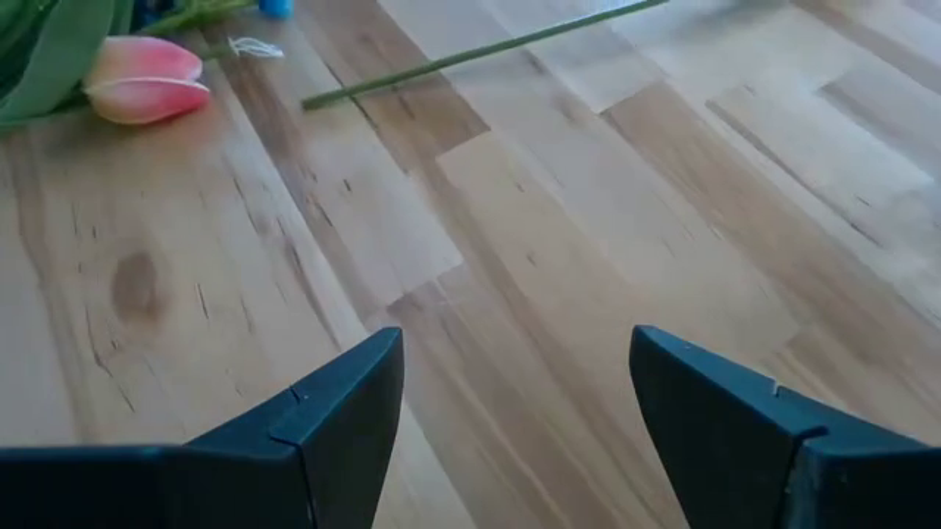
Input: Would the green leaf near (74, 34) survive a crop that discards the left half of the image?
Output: no
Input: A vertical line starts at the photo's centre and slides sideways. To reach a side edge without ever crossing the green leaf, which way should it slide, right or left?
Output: right
